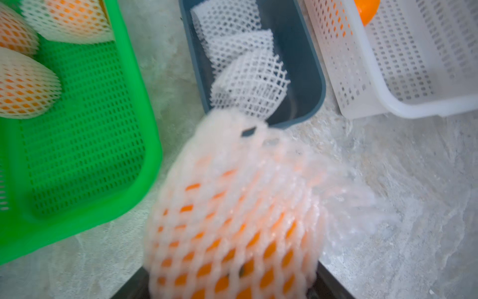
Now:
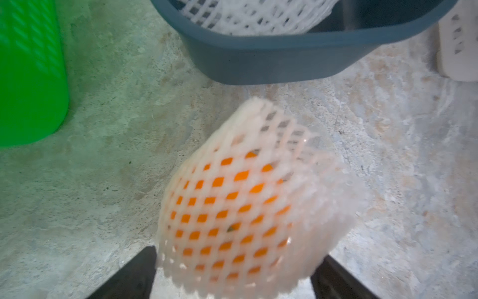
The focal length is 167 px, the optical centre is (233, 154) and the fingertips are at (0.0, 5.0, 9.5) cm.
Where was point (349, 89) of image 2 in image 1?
[299, 131]
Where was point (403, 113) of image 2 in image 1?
[329, 138]
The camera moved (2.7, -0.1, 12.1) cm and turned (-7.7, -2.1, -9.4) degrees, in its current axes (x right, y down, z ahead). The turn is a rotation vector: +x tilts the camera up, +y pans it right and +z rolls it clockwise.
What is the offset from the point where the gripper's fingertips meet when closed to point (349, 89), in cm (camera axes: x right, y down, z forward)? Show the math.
Same point in image 1: (299, 131)
Lens distortion: small
With the camera's turn undone = (299, 131) rotated by (7.7, 2.1, 9.4) degrees = (313, 119)
Disparity in x = 313 - 349 = -36 px
Pixels from centre = 313 - 233 = 80 px
Depth = (focal length · move right - pixels from centre · move ahead) / disparity = (167 · 2.7 - 80 · 12.1) / (-36) = (450.9 - 968) / (-36) = -517.1 / (-36) = 14.4 cm
Right of the camera ≈ 10.0 cm
Down from the camera ≈ -5.3 cm
Offset = (right, down, depth) - fingertips = (10.0, -5.3, 14.4) - (0.0, 5.0, 9.5) = (10.0, -10.3, 4.9) cm
Is that point where the fingertips would close? no
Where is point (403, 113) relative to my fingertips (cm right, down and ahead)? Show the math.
Same point in image 1: (329, 138)
Lens distortion: small
With the camera's turn undone = (329, 138) rotated by (7.7, 2.1, 9.4) degrees = (342, 132)
Disparity in x = 342 - 403 = -61 px
Pixels from centre = 342 - 233 = 109 px
Depth = (focal length · move right - pixels from centre · move ahead) / disparity = (167 · 2.7 - 109 · 12.1) / (-61) = (450.9 - 1318.9) / (-61) = -868 / (-61) = 14.2 cm
Right of the camera ≈ 14.5 cm
Down from the camera ≈ -3.3 cm
Offset = (right, down, depth) - fingertips = (14.5, -3.3, 14.2) - (0.0, 5.0, 9.5) = (14.5, -8.3, 4.7) cm
Is that point where the fingertips would close? no
